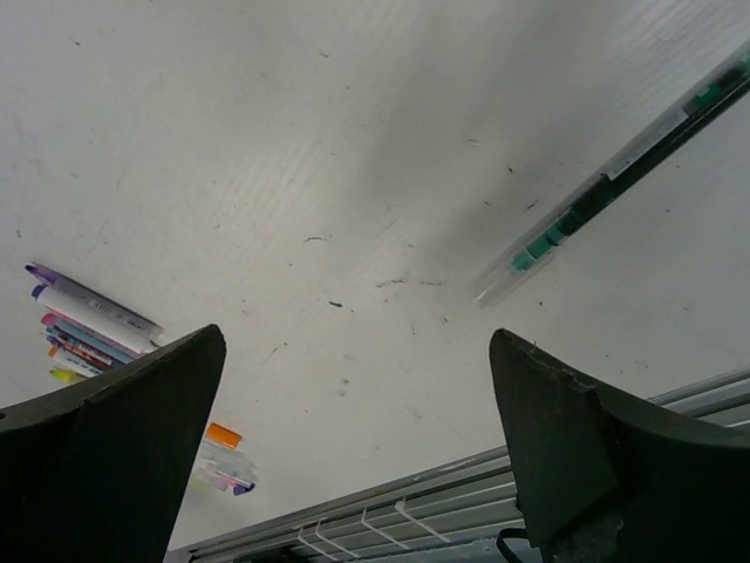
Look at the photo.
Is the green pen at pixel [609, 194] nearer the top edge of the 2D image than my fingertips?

Yes.

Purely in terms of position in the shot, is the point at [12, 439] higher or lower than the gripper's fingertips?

In the shot, the point at [12, 439] appears lower than the gripper's fingertips.

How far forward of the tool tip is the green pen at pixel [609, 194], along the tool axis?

5.5 cm ahead.

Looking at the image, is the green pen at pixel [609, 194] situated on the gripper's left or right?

Right!

